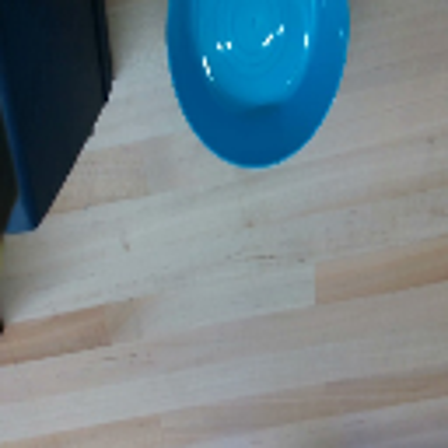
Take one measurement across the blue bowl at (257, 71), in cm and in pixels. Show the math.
Real span ≈ 11.7 cm
Edge pixels: (173, 84), (337, 84)
Apparent span = 337 - 173 = 164 px
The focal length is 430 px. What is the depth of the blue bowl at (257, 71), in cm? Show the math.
Distance from the camera = focal length · real span / apparent span = 430 · 11.7 / 164 = 30.7 cm
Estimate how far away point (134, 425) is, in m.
0.44
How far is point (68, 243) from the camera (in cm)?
36.9
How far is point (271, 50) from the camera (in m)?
0.32
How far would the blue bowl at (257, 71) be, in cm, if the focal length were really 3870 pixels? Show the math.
Distance from the camera = focal length · real span / apparent span = 3870 · 11.7 / 164 = 276.1 cm
